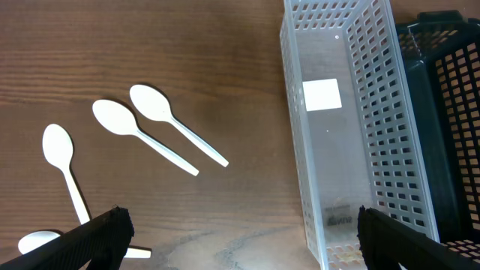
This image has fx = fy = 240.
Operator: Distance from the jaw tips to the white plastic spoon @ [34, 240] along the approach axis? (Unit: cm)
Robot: 14.8 centimeters
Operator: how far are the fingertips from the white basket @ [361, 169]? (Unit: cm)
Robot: 30.7 centimeters
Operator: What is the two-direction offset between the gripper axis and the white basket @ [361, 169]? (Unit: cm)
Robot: 17.2 centimeters right, then 12.5 centimeters down
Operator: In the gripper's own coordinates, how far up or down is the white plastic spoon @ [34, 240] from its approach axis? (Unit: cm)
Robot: 18.6 centimeters down
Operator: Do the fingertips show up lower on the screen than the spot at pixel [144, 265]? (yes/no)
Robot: No
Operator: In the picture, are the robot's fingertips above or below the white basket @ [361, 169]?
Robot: Below
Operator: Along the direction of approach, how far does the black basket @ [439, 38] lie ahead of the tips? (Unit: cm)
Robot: 27.8 centimeters
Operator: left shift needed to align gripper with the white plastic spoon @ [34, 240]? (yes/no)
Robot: Yes
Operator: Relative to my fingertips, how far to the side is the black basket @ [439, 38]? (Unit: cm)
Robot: 26.5 centimeters right
